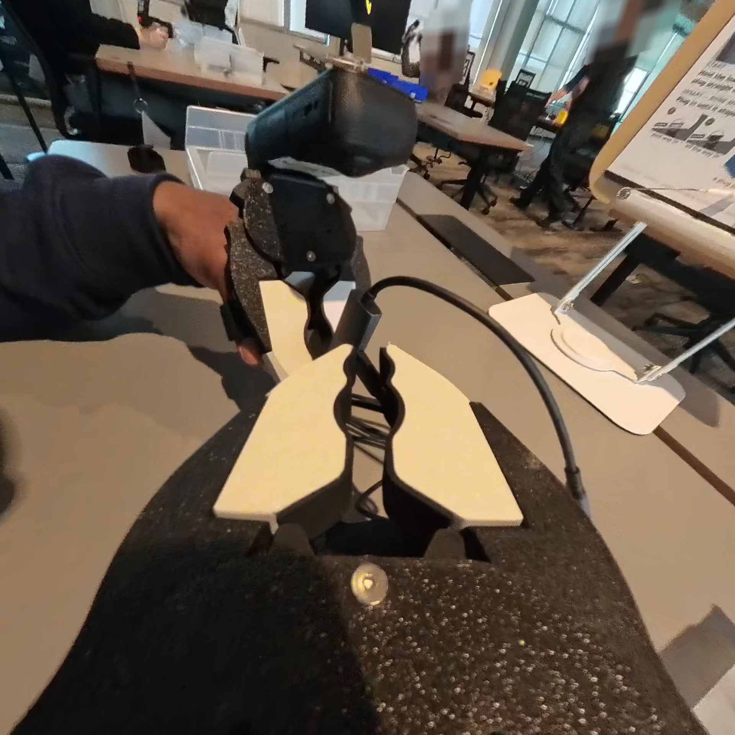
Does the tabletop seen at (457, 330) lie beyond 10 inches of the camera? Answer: Yes.
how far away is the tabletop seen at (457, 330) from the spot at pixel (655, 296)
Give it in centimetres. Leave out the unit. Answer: 333.6
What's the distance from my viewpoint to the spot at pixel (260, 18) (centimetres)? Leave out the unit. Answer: 487.5
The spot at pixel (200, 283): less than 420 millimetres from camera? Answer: Yes.
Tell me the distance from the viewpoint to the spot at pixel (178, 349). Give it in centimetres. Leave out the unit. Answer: 28.0
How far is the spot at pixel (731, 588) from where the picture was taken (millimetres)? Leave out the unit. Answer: 233
